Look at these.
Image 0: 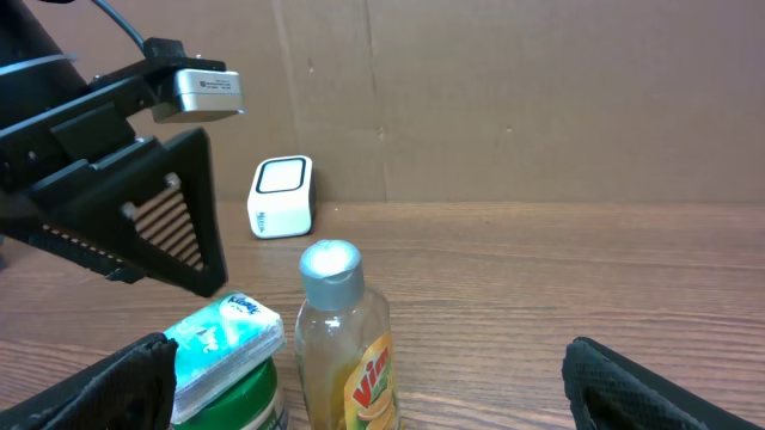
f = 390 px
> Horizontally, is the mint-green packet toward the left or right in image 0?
left
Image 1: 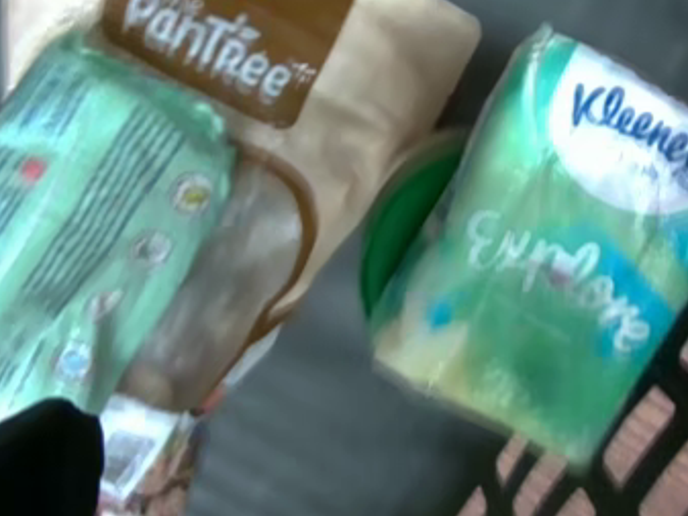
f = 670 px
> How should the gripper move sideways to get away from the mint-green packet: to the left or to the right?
left
